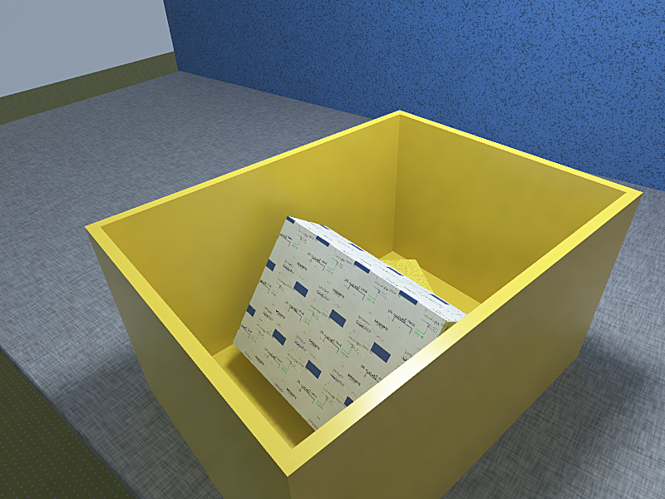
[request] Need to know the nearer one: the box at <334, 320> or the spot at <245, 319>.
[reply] the box at <334, 320>
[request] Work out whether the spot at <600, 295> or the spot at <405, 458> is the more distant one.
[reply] the spot at <600, 295>
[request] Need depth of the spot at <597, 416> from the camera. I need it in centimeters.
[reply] ~49.9 cm
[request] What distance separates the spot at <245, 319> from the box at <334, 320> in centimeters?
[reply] ~13.0 cm
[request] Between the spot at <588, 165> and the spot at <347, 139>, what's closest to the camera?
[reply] the spot at <347, 139>
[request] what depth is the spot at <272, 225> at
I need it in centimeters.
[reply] ~55.0 cm
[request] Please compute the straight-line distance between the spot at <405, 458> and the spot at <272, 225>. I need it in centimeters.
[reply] ~30.4 cm
